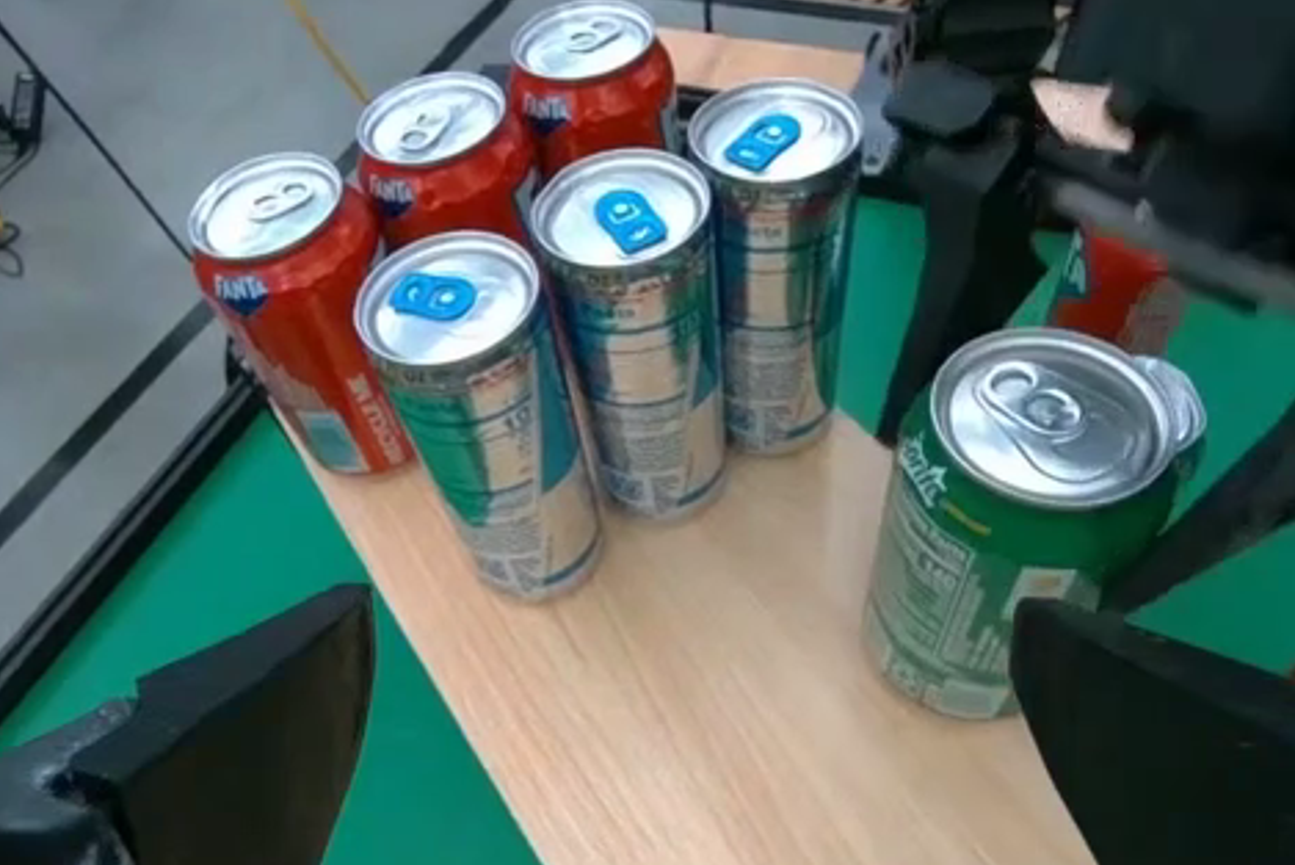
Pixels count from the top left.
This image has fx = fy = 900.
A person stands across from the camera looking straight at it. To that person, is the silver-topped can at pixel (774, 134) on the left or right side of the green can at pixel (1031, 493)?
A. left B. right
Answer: B.
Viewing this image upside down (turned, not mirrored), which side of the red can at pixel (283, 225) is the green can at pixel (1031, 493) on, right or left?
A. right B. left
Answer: B.
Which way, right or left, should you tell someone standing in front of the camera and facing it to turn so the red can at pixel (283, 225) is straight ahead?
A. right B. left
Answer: A.
